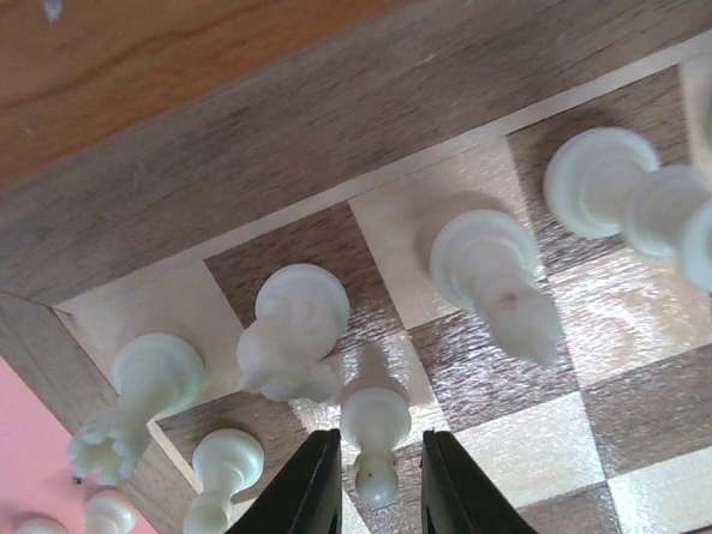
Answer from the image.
- Am I, at my fingertips, closer than 110 mm to the rook? Yes or no?
- Yes
- What's the lateral misalignment of the bishop relative to the jaws? Tell me briefly.
- From here, 17 mm to the right.
- side-to-side offset of the knight from fingertips
Tell me briefly.
- Just about 14 mm to the left.
- From the wrist camera view, how far is the upright white pawn from the fingertips? Tell me briefly.
- approx 7 mm
- Up or down relative to the camera picture to get the arm pointing at the bishop? Tell me briefly.
- Shift up.
